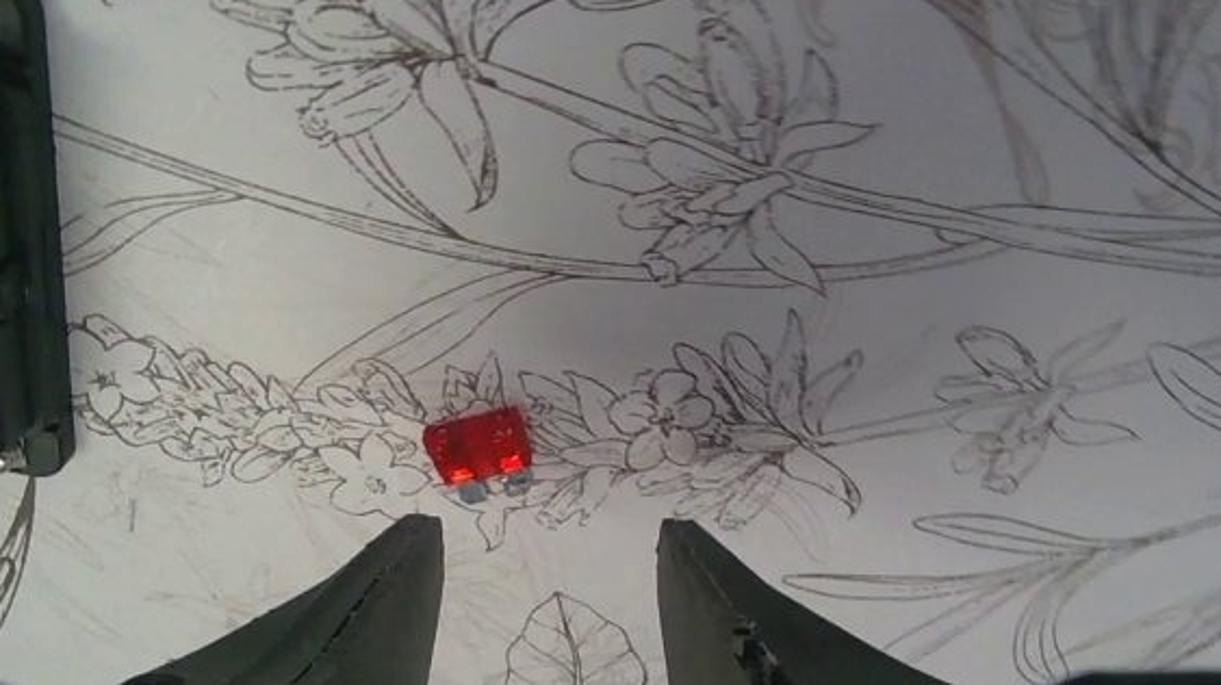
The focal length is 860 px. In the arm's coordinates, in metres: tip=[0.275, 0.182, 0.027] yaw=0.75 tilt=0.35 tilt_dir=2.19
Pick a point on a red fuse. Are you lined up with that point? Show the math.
Red fuse: pixel (480, 449)
Where the gripper would land: (528, 473)
Gap right in the image ≈ -0.009 m
Gap up in the image ≈ 0.007 m
Image right, in the arm's axes = (cos(yaw), sin(yaw)) = (cos(0.75), sin(0.75)) = (0.732, 0.682)
Image up, in the arm's axes = (-sin(yaw), cos(yaw)) = (-0.682, 0.732)
Move = gap right × image right + gap up × image up = -0.009 × (0.732, 0.682) + 0.007 × (-0.682, 0.732) = (-0.011, -0.001) m
Target = tip + move = (0.275, 0.182) + (-0.011, -0.001) = (0.264, 0.181) m
Distance to move = √((-0.011)² + (-0.001)²) = 0.011 m
Lined up (within 0.02 m)? 0.011 < 0.02, so yes
